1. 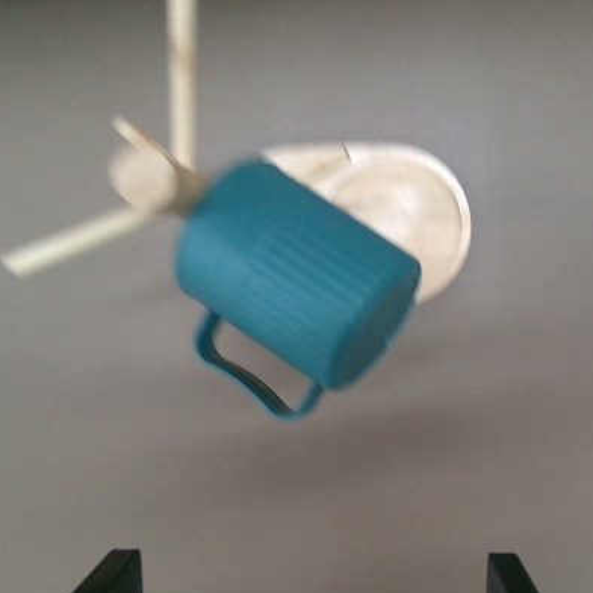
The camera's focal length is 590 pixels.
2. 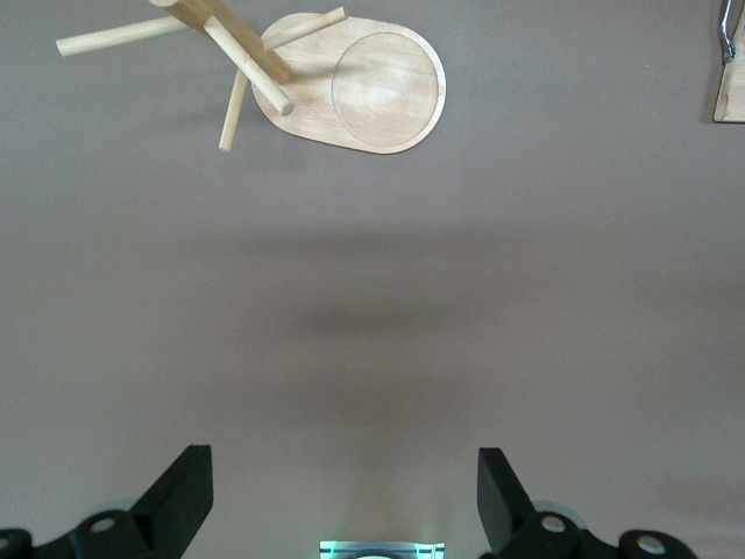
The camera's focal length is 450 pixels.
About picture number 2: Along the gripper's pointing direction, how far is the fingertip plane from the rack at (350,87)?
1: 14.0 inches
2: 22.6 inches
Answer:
1: 14.0 inches
